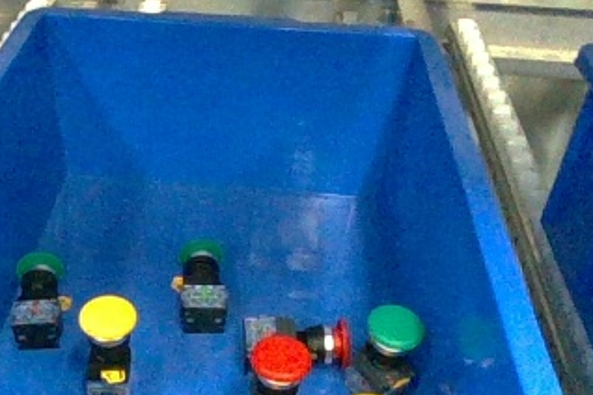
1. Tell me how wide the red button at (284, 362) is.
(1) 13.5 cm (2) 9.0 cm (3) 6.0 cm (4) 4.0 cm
(4)
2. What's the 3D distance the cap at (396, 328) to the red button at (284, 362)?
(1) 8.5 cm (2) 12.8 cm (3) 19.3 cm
(1)
